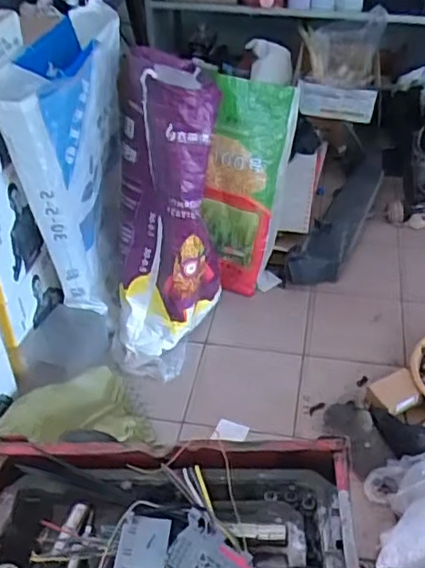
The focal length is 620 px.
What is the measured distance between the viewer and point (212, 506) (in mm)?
624

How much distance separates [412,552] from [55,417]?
91.2 cm

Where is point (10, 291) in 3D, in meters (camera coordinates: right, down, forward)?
(-0.512, 0.019, 1.609)

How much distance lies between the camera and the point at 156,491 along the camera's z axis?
659 mm

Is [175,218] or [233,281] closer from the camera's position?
[175,218]

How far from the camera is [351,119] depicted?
255.5 cm

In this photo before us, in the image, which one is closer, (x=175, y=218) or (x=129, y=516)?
(x=129, y=516)

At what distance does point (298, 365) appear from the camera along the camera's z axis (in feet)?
5.92

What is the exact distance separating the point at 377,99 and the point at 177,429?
1502 millimetres

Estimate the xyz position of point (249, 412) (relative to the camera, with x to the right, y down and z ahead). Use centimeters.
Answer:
(10.3, 35.2, 169.9)

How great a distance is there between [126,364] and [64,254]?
1.241 ft

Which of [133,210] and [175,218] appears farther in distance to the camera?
[133,210]

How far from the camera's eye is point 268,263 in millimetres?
2108

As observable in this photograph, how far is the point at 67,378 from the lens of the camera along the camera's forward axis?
173.5cm

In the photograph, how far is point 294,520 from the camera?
24.94 inches

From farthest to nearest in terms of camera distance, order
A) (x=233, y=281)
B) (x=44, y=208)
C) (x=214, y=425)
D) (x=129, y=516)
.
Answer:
(x=233, y=281) → (x=214, y=425) → (x=44, y=208) → (x=129, y=516)

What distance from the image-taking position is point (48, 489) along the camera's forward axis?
0.66m

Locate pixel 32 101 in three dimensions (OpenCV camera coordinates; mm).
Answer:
(-375, -380, 1322)

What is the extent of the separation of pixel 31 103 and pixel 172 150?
323mm

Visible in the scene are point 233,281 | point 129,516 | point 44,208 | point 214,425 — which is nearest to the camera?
point 129,516

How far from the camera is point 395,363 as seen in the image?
188.2 cm

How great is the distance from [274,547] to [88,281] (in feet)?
3.94

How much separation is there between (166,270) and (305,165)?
879 millimetres
